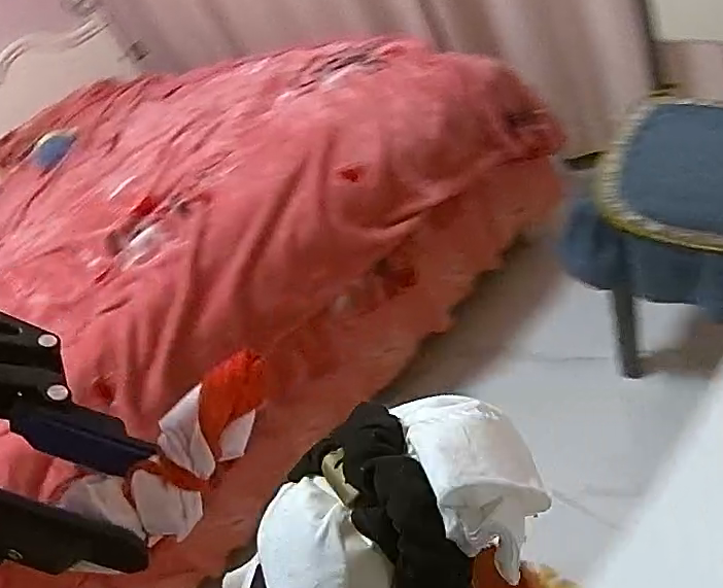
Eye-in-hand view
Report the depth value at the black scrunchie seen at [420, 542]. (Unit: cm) Approximately 9.3 centimetres.
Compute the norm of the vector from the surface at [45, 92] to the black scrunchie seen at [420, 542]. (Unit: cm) About 314.3 centimetres.
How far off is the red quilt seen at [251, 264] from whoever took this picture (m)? Approximately 1.031 metres.
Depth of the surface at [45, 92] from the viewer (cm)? I'd estimate 265.9 centimetres.
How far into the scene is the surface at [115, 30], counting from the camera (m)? About 2.806 metres.
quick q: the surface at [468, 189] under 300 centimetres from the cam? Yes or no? Yes.
